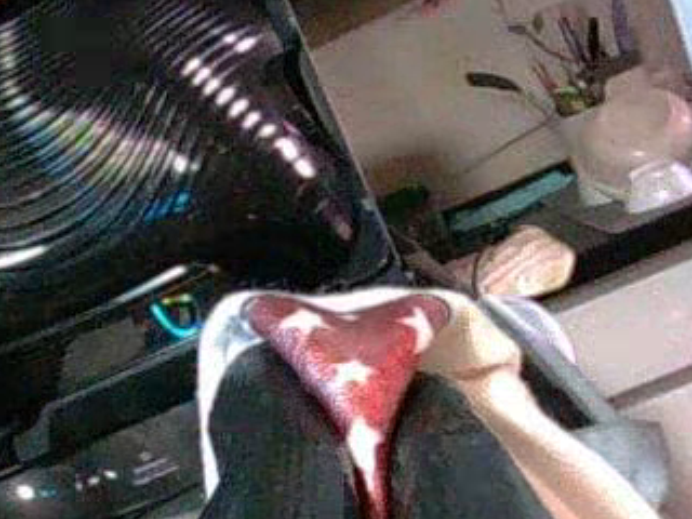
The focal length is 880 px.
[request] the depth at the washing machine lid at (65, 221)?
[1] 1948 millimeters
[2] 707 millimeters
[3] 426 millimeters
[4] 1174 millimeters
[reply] 2
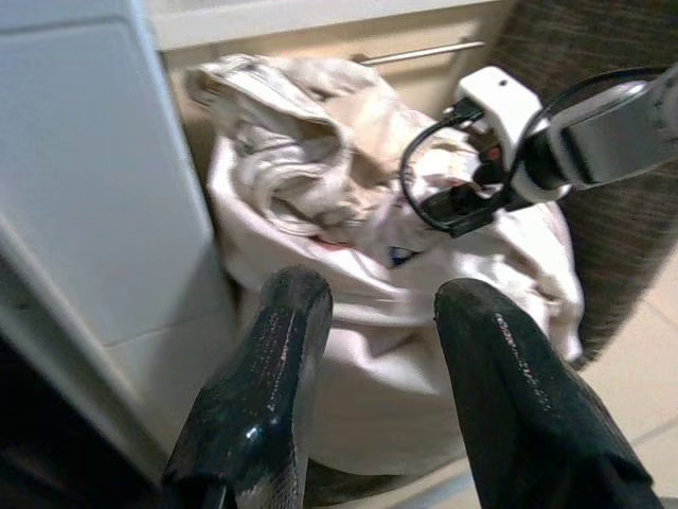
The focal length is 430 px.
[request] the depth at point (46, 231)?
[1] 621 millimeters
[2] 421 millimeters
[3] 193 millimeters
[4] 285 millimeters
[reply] 4
